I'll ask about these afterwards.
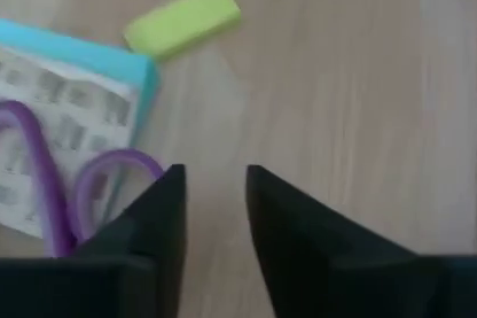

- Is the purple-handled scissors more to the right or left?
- left
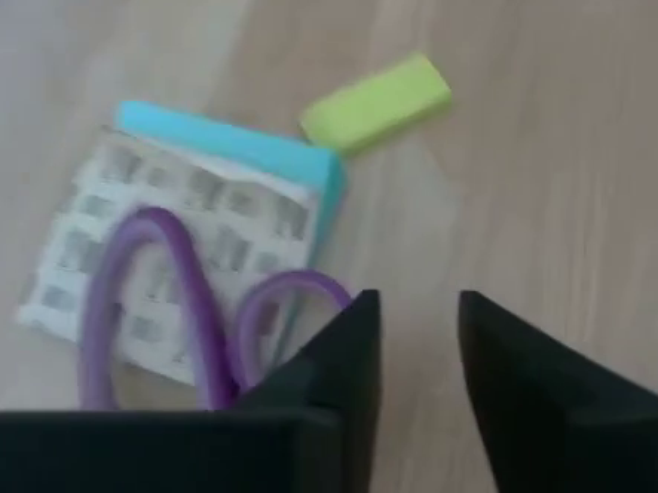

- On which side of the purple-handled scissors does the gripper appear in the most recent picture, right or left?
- right
